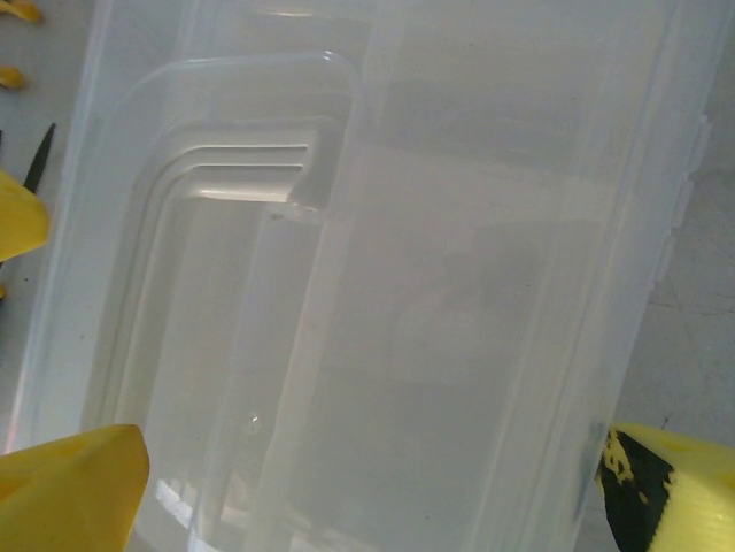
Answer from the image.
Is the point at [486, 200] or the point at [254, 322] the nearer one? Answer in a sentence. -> I'd say the point at [486, 200].
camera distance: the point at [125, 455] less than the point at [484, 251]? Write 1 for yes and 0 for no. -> 1
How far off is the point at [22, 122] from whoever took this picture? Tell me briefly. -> 29.7 cm, roughly.
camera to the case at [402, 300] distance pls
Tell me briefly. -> Depth: 21.9 cm.
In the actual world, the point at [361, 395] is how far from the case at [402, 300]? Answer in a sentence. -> I get 5.1 cm.
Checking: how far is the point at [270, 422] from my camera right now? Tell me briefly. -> Close to 23.8 cm.
